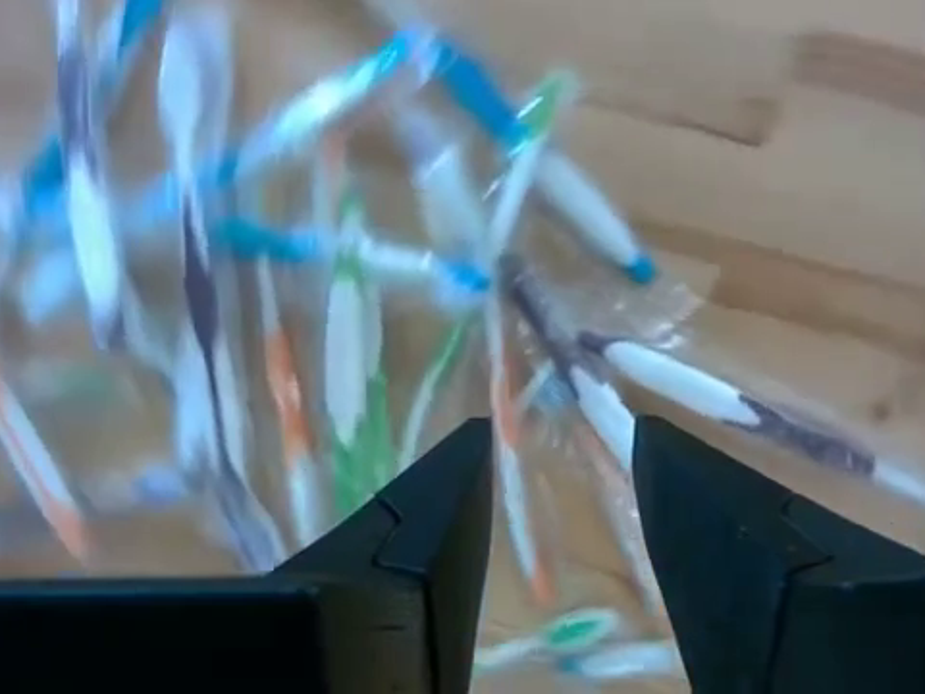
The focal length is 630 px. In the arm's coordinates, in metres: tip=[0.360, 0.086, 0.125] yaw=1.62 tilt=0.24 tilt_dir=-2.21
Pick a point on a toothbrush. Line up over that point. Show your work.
Toothbrush: at (39, 471)
Where the gripper would land: (610, 317)
Error right in the picture: about -0.249 m
Error up in the picture: about -0.075 m
Picture right, in the arm's axes = (cos(yaw), sin(yaw)) = (cos(1.62), sin(1.62)) = (-0.049, 0.999)
Picture up, in the arm's axes = (-sin(yaw), cos(yaw)) = (-0.999, -0.049)
Move = error right * picture right + error up * picture up = -0.249 * (-0.049, 0.999) + (-0.075) * (-0.999, -0.049) = (0.087, -0.245) m
New position = tip + move = (0.360, 0.086) + (0.087, -0.245) = (0.447, -0.159) m
Distance to move = sqrt(0.087^2 + (-0.245)^2) = 0.260 m
Lined up before moving (within 0.02 m)? 0.260 >= 0.02, so no
